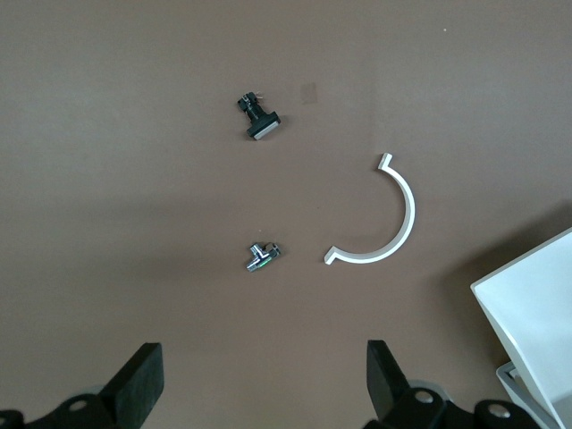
Input: Is the gripper pointing at the white curved strip tightly enough, meaning within 5 centimeters? Answer in JSON.
Output: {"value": false}
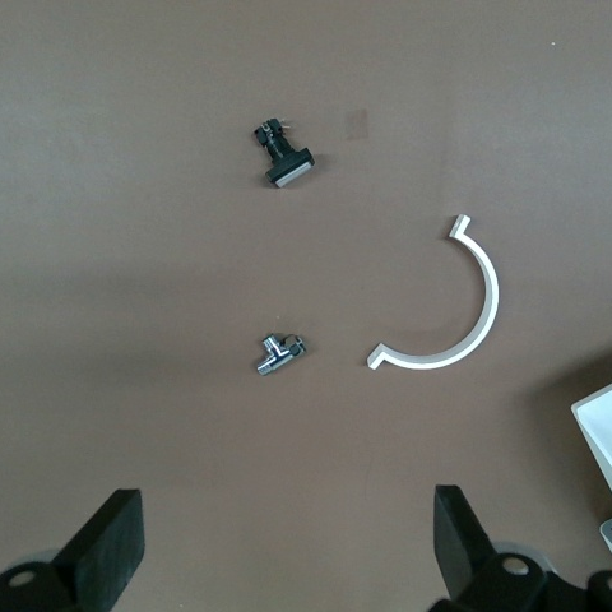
Input: Is the gripper pointing at the white curved strip tightly enough, meaning within 5 centimeters? Answer in JSON.
Output: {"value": false}
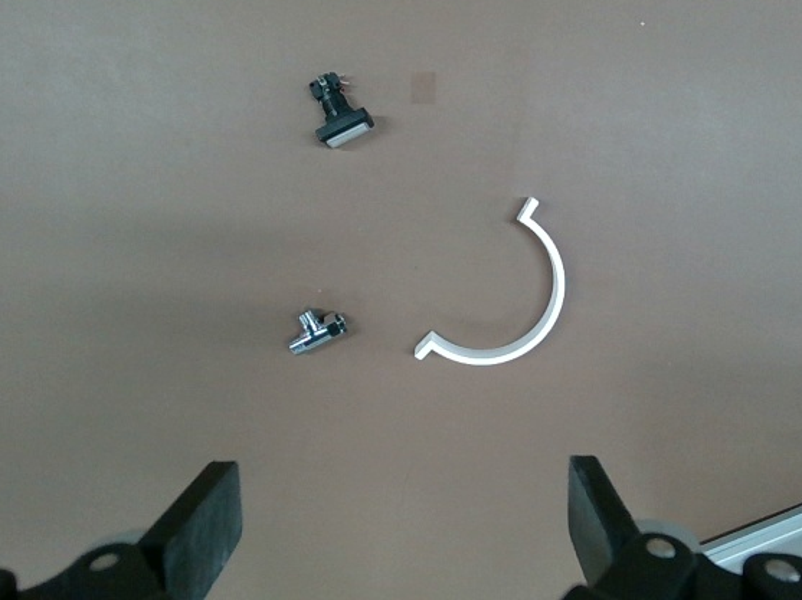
Input: Is the gripper pointing at the white curved strip tightly enough, meaning within 4.7 centimeters? Answer in JSON.
Output: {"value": false}
